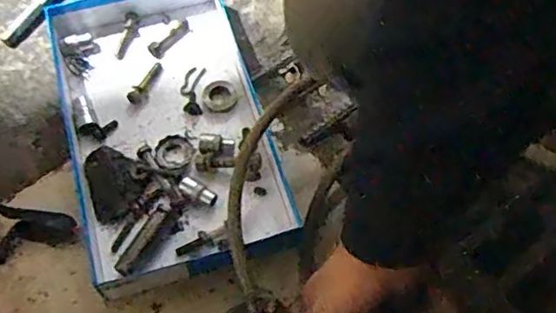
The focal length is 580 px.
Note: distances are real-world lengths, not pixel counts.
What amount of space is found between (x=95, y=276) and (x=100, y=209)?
2.82 inches

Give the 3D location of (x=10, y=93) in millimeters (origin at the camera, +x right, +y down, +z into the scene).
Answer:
(-322, -76, 700)

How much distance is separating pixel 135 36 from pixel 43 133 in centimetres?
16.7

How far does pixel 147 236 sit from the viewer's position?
598 millimetres

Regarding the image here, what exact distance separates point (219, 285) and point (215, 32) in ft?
1.081

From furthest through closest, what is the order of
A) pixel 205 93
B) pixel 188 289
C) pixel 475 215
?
pixel 205 93 > pixel 188 289 > pixel 475 215

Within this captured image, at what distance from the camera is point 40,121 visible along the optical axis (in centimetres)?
67.9

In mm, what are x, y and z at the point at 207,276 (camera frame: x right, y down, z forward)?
(-71, 120, 582)

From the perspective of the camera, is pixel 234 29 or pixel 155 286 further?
pixel 234 29

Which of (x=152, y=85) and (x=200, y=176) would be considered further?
(x=152, y=85)

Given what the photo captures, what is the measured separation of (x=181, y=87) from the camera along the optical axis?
69.5cm

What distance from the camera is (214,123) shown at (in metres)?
0.669

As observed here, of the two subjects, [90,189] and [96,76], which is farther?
[96,76]

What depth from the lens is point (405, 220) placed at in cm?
40.4

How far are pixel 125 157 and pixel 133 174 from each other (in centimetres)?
2.5

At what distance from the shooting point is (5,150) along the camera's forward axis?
647mm

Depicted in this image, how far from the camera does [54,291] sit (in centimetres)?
57.5

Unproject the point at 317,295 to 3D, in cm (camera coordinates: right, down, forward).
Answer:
(2.9, 10.2, 42.8)

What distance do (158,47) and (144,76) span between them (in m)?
0.046

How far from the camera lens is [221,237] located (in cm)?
59.0

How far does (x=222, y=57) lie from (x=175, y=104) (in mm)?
88

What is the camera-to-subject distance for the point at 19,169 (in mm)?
639

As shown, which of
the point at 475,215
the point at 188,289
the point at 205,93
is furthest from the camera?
the point at 205,93
